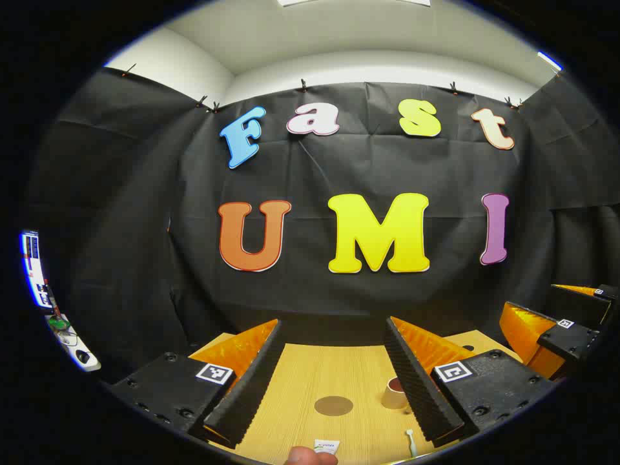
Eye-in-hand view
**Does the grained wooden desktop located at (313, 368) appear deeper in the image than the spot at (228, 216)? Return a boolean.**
False

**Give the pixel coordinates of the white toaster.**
I can't see the white toaster here.

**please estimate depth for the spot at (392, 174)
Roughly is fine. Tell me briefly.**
The camera is 0.65 m from the spot at (392, 174).

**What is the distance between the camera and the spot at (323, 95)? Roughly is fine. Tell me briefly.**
Somewhere near 0.78 m.

